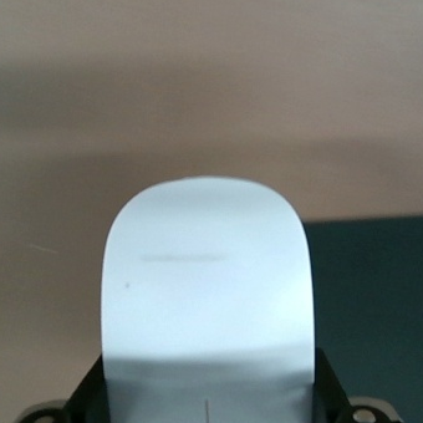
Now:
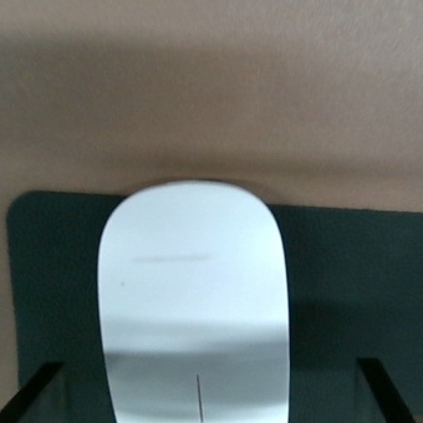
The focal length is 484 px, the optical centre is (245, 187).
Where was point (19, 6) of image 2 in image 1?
[284, 112]
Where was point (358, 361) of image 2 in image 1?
on the gripper
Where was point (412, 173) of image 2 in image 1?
out of view
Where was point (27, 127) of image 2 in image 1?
[286, 182]
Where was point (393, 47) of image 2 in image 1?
out of view
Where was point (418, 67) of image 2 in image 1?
out of view
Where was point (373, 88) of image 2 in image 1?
out of view
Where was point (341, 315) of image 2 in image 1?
out of view
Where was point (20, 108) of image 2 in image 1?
[282, 171]
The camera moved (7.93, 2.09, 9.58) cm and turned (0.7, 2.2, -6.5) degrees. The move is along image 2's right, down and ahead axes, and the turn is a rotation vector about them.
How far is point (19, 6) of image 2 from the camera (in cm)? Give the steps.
In image 1: (284, 112)
Lens distortion: small
Corrected for the turn = (284, 112) rotated by (-0.7, -2.2, 6.5) degrees = (273, 122)
Parallax in x = 273 - 19 = 254 px
Pixels from centre = 273 - 245 = 28 px
Depth = (focal length · move right - pixels from centre · move ahead) / parallax = (484 · 7.93 - 28 · 9.58) / 254 = (3838.12 - 268.24) / 254 = 3569.88 / 254 = 14.1 cm
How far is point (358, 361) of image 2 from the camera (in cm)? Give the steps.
In image 1: it moves with the camera, so can't triangulate
Depth ≈ 14.5 cm
